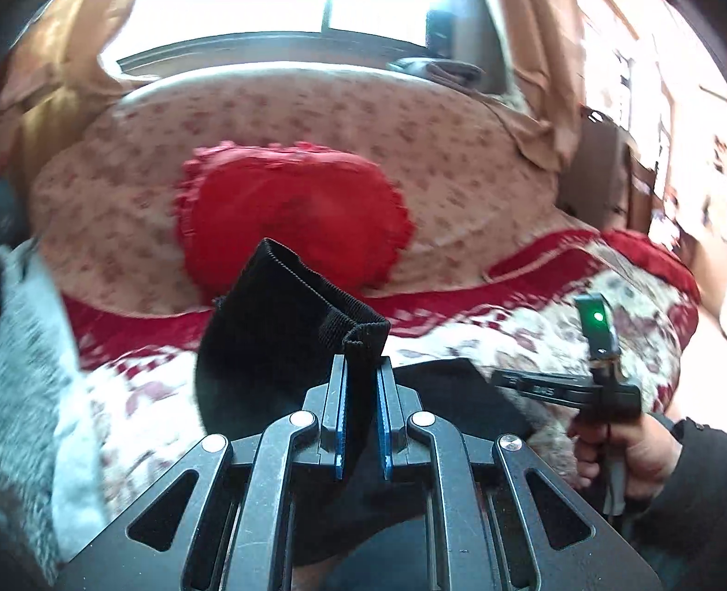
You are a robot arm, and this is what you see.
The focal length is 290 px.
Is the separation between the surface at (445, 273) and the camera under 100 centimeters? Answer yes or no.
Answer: yes
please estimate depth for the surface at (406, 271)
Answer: 62.4 centimeters
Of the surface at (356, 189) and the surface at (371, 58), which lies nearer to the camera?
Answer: the surface at (356, 189)
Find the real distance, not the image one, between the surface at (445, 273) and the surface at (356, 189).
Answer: 31.3 centimeters
